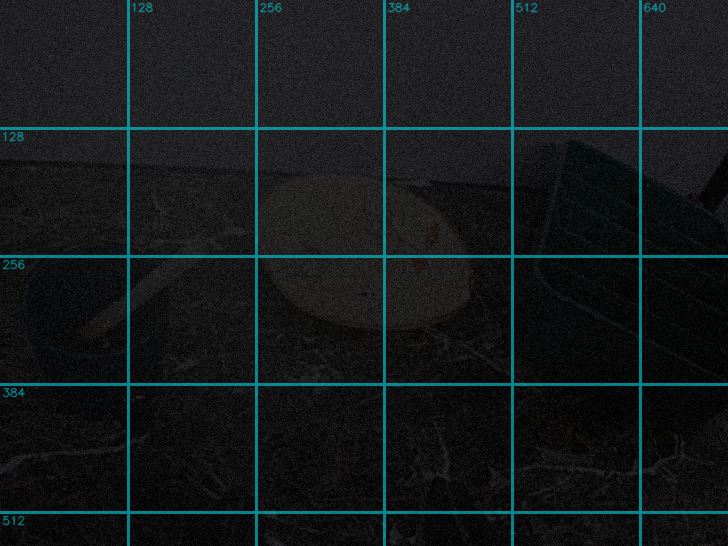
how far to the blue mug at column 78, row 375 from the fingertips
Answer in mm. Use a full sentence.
From the end effector fingertips to the blue mug at column 78, row 375 it is 243 mm.
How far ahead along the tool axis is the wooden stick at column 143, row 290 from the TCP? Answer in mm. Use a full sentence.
Measured along the approach axis, the fingertips are short of the wooden stick at column 143, row 290 by 212 mm.
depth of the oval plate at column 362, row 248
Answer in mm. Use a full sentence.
The oval plate at column 362, row 248 sits 500 mm from the camera.
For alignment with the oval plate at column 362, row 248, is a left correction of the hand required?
Nope.
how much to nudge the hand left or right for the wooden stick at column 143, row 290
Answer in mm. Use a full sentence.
I need to move sideways to line up with the wooden stick at column 143, row 290, and the move is 115 mm to the left.
